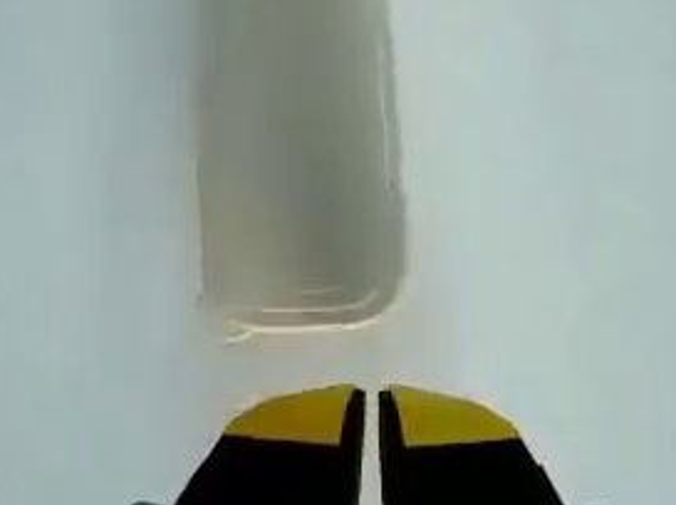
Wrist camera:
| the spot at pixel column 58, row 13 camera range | 17.3 centimeters. |
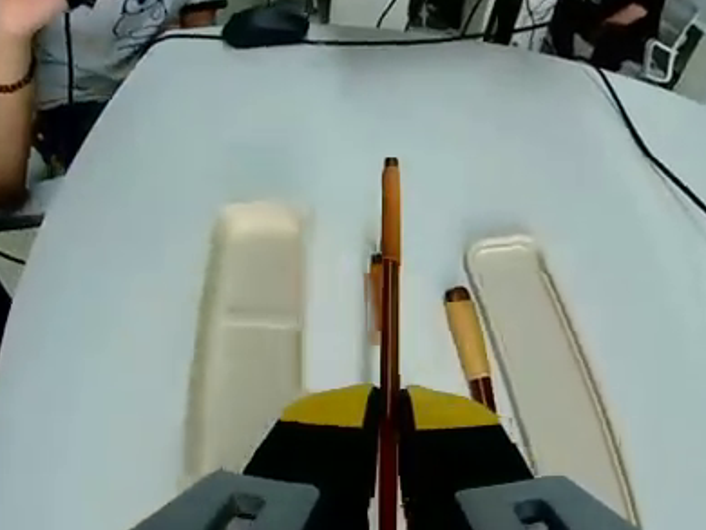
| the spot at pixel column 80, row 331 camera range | 17.9 centimeters. |
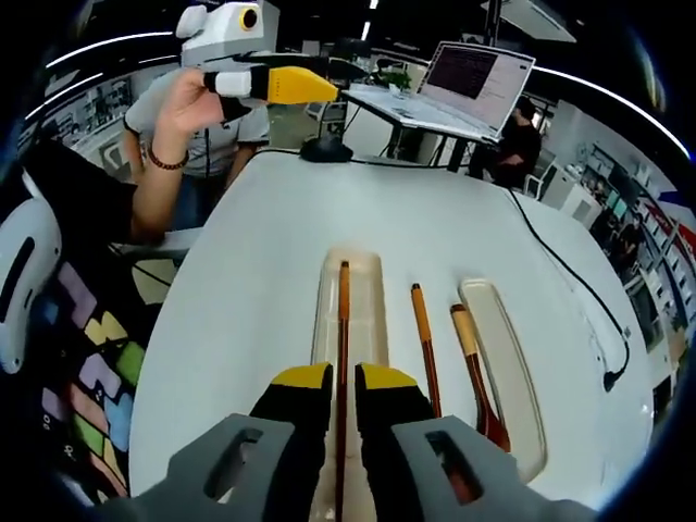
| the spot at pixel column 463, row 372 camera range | 16.4 centimeters. |
